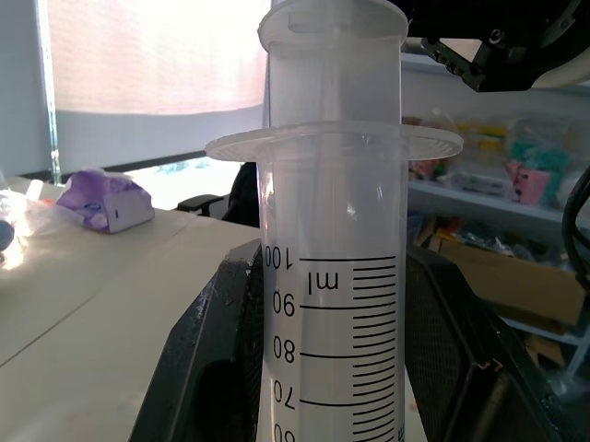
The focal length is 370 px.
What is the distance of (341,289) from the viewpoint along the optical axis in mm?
79

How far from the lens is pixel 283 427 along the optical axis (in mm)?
86

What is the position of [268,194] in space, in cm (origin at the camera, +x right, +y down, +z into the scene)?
(-0.6, -0.7, 8.5)

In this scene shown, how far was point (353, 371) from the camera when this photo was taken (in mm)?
81

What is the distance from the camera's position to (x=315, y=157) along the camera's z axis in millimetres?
78

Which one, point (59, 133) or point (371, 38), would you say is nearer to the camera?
point (371, 38)

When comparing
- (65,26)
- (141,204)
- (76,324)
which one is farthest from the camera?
(65,26)

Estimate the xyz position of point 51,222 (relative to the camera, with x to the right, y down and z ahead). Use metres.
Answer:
(-0.347, -0.002, 0.523)

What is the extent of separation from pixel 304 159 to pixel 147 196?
586 mm

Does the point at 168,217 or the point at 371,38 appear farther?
the point at 168,217

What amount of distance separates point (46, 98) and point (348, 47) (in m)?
1.096

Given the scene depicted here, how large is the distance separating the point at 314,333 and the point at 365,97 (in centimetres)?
5.4

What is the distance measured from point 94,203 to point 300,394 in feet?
1.909

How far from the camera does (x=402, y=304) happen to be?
0.276ft

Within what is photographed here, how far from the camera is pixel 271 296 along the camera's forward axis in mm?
86

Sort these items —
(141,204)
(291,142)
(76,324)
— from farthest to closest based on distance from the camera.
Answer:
(141,204)
(76,324)
(291,142)

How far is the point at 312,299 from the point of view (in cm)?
8.0

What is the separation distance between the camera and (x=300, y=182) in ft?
0.262

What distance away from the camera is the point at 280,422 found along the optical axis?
0.086 m

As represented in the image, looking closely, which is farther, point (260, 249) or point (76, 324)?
point (76, 324)

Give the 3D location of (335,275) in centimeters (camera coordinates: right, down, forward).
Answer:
(0.9, 1.1, 7.9)

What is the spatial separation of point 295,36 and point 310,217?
0.135 feet

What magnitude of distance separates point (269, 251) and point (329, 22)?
0.053m
